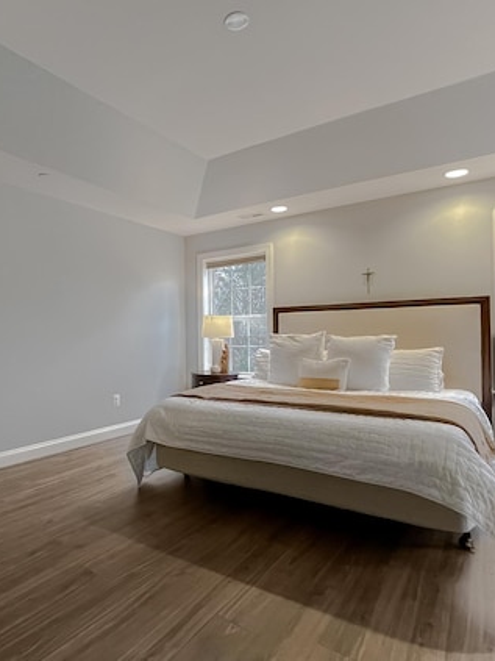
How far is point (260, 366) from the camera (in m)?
4.113
